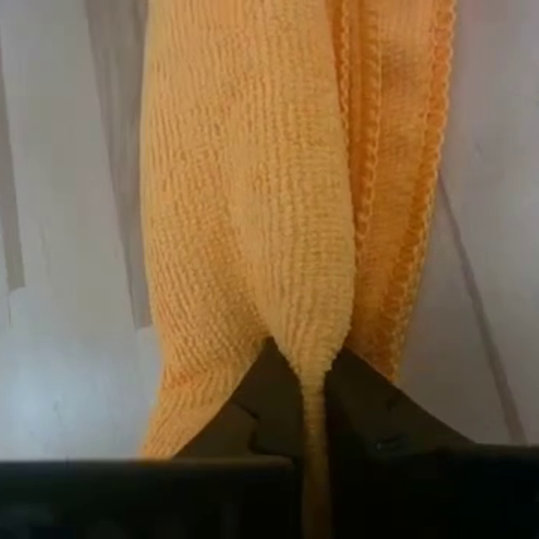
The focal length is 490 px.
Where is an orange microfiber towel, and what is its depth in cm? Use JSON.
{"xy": [295, 84], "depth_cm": 10.9}
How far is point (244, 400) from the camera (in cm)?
7.4
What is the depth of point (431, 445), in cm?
6.1
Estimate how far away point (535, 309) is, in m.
0.081
